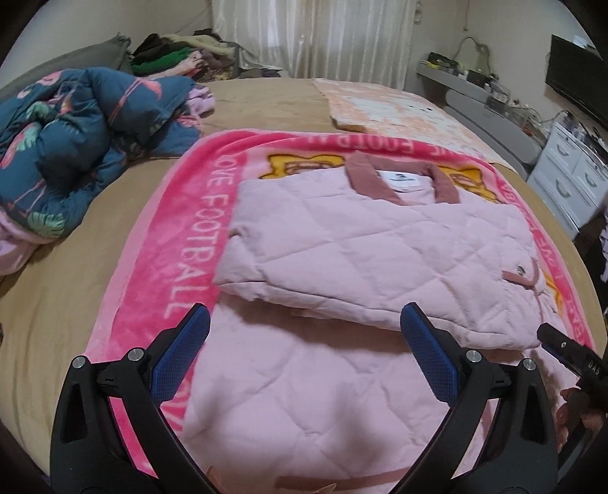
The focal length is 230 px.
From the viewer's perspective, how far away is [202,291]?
270 mm

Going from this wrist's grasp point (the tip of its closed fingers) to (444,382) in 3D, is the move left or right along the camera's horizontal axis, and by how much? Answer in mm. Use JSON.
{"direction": "right", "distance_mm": 50}

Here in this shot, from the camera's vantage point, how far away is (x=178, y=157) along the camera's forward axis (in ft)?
1.64

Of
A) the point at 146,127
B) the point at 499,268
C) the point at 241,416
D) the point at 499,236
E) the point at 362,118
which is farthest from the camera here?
the point at 362,118

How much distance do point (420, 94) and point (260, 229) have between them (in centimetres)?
296.1

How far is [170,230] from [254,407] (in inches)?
11.69

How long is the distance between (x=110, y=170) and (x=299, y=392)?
635 millimetres

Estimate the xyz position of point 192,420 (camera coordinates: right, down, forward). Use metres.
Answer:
(-0.098, 0.157, 0.143)

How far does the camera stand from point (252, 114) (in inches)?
27.68

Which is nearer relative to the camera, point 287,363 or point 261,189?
point 287,363

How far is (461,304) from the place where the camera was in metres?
0.18

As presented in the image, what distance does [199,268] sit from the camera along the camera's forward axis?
293 millimetres

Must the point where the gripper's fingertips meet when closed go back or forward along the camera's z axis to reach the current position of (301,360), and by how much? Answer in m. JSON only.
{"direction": "forward", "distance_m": 0.065}

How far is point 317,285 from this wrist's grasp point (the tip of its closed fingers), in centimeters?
7.4

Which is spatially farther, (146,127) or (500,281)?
(146,127)

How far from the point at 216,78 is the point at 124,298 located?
6.387 feet

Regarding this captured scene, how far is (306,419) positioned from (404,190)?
0.39m

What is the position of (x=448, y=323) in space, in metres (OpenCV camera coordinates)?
(0.131, 0.073, 0.172)

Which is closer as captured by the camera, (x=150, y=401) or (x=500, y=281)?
(x=150, y=401)

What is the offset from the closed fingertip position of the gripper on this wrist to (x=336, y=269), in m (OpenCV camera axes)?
(0.031, -0.009, 0.082)

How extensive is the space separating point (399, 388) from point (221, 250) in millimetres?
277

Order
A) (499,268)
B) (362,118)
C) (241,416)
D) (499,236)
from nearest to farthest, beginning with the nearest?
1. (241,416)
2. (499,268)
3. (499,236)
4. (362,118)

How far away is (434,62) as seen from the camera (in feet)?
5.68

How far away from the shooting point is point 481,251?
0.23 metres

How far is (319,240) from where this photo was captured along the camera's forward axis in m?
0.24

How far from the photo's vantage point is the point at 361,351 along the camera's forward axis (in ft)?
0.66

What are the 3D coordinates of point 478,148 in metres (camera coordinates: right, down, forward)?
(0.687, -0.366, 0.673)
